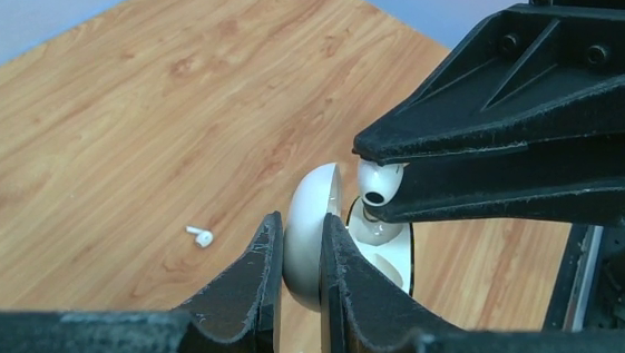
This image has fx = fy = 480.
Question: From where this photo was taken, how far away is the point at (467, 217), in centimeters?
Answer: It's 15.2 cm away.

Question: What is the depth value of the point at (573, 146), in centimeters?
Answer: Roughly 15.5 cm.

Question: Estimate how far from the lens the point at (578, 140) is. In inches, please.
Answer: Roughly 6.1 in.

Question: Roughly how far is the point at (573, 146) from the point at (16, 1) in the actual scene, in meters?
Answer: Around 0.620 m, point to point.

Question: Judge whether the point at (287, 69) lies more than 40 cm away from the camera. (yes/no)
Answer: yes

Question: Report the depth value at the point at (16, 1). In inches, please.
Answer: Approximately 21.8 in.

